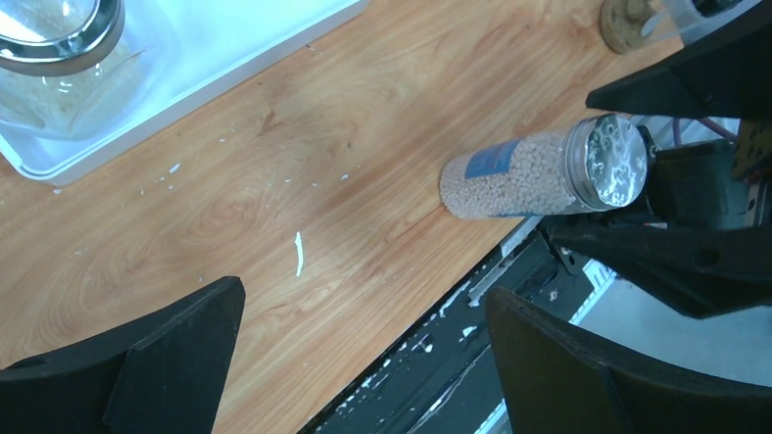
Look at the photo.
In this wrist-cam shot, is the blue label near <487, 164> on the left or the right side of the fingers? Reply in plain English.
In this image, the blue label near <487, 164> sits on the gripper's right.
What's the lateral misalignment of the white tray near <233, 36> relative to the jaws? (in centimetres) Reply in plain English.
Laterally, the white tray near <233, 36> lies away from the gripper tips by 9.7 cm left.
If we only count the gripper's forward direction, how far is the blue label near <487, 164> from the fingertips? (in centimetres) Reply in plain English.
Only counting the approach direction, the blue label near <487, 164> is forward of the fingertip plane by 16.8 cm.
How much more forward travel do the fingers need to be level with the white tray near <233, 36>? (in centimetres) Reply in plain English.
In the pointing direction, the distance still to close between the jaws and the white tray near <233, 36> is 22.2 cm.
